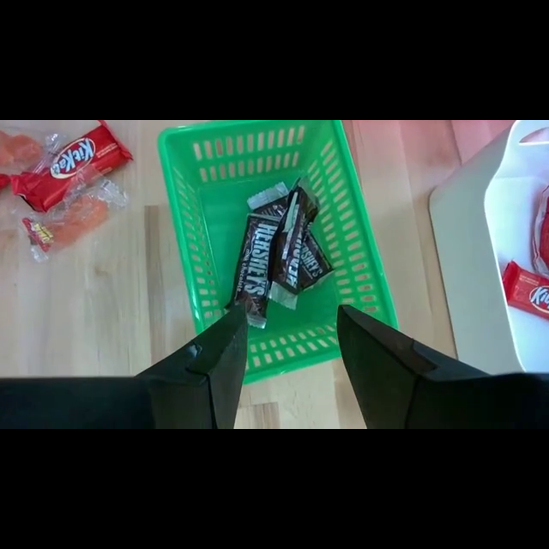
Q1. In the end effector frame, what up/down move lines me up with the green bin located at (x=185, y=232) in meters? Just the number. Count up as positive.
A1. 0.022

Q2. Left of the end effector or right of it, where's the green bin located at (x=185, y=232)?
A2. left

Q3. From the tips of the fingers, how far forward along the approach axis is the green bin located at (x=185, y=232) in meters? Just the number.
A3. 0.063

